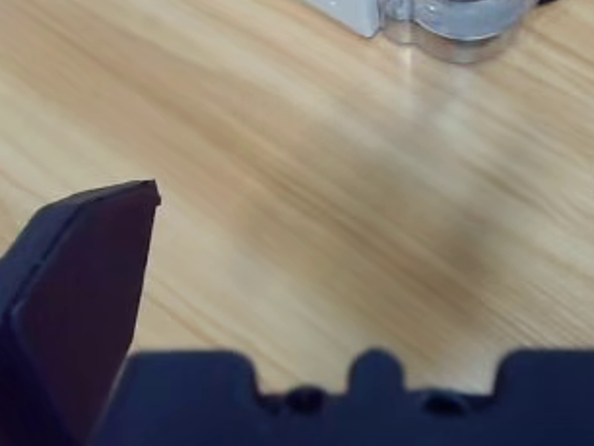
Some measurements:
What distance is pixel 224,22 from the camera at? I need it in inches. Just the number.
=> 13.2
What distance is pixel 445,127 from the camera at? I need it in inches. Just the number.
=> 11.7
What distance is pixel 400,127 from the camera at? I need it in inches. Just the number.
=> 11.9
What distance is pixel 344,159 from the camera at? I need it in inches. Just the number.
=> 12.0
